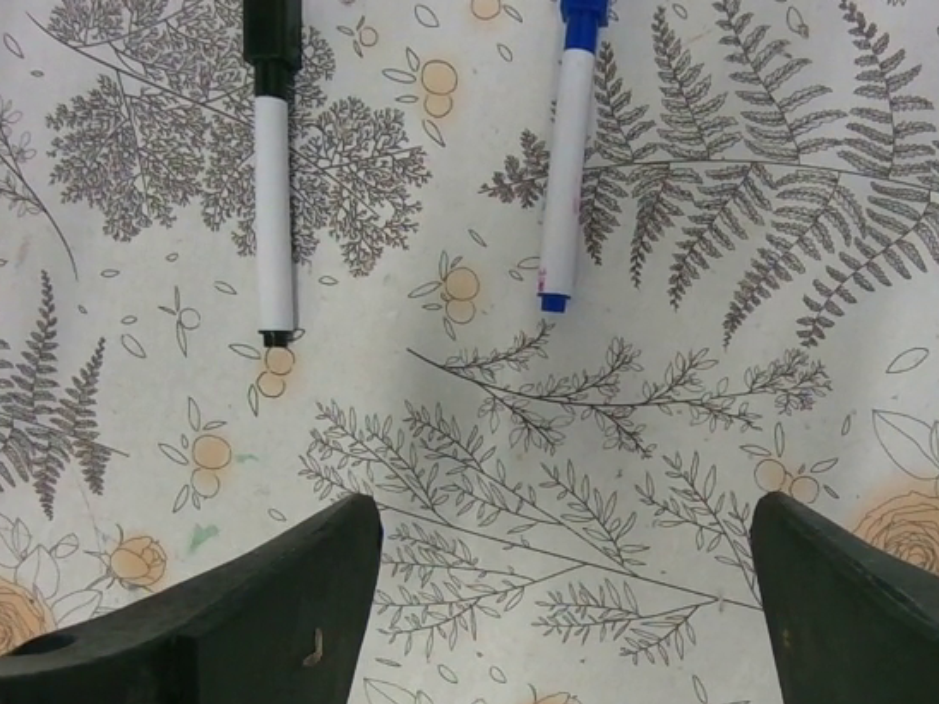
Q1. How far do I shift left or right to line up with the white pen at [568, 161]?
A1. Right by 1 millimeter

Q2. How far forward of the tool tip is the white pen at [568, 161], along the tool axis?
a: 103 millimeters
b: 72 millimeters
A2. a: 103 millimeters

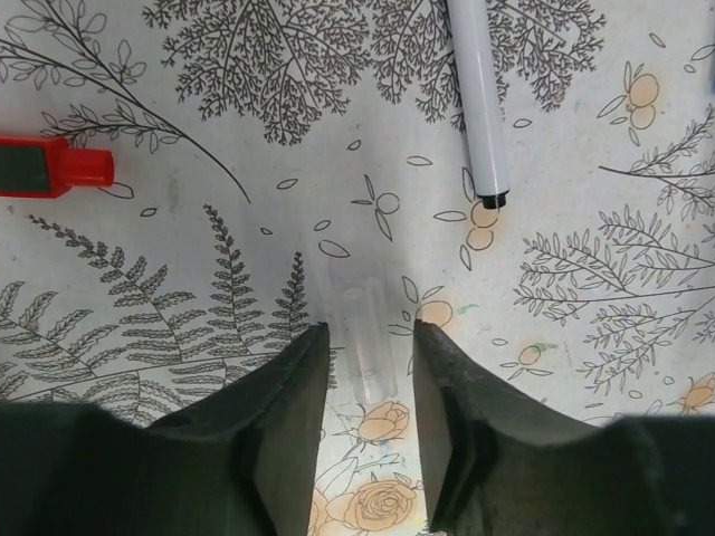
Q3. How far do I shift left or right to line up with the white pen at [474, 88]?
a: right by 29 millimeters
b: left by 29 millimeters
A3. a: right by 29 millimeters

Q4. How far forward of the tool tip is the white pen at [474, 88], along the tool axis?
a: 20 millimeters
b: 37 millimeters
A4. b: 37 millimeters

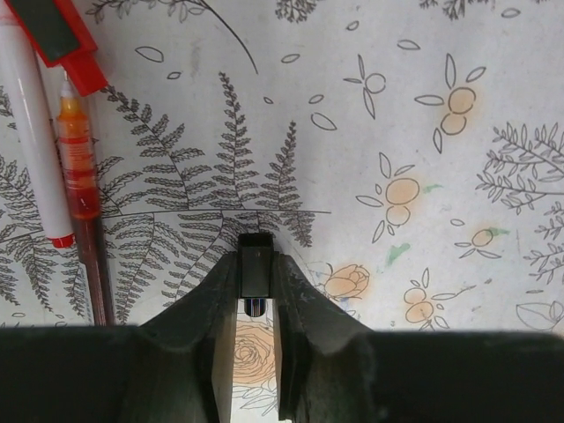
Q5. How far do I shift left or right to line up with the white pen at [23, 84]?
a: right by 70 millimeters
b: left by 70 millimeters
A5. b: left by 70 millimeters

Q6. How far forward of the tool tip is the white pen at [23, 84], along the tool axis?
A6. 20 millimeters

